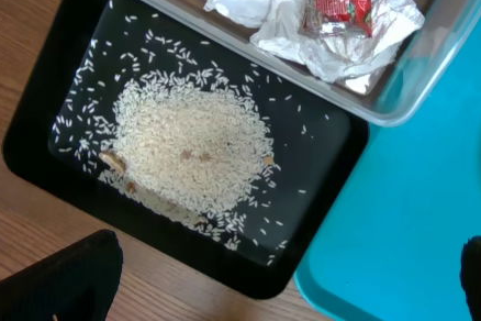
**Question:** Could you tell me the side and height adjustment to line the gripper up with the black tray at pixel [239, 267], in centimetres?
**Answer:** Left: 5.0 cm / down: 19.5 cm

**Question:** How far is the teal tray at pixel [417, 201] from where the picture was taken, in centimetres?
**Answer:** Roughly 32.7 cm

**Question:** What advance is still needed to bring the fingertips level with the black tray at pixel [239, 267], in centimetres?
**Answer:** Roughly 16.9 cm

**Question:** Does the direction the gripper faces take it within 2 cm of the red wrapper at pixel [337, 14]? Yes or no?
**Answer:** No

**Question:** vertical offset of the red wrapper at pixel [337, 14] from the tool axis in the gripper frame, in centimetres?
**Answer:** Up: 2.8 cm

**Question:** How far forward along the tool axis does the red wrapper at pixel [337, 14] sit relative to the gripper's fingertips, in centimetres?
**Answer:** Roughly 20.6 cm

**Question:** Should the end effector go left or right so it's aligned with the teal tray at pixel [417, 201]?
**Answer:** Right

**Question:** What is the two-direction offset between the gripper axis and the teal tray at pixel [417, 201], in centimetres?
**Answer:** Right: 11.5 cm / down: 13.6 cm

